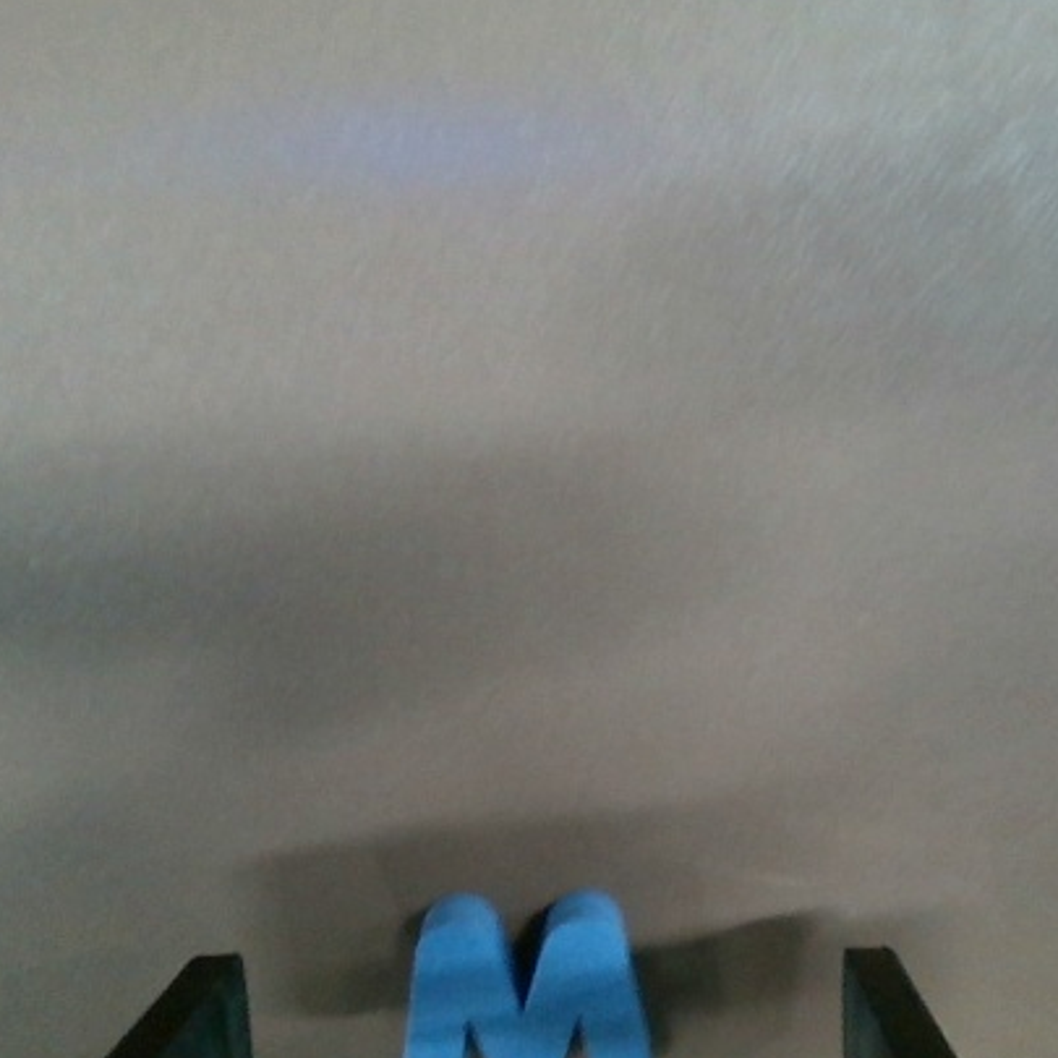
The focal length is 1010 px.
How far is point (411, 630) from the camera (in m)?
0.147
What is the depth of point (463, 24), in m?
0.127
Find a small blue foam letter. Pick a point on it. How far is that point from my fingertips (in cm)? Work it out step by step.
Where the fingertips would meet: pixel (548, 965), depth ~ 16.4 cm
Small blue foam letter: pixel (583, 991), depth ~ 15.4 cm
Forward = object depth - fingertip depth = 15.4 - 16.4 = -1.0 cm
Right of the fingertips ~ 0.6 cm
Down from the fingertips ~ 0.0 cm
Distance = sqrt(forward**2 + right**2 + down**2) = sqrt((-1.0)**2 + 0.6**2 + 0.0**2) = 1.2 cm
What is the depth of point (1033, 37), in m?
0.128
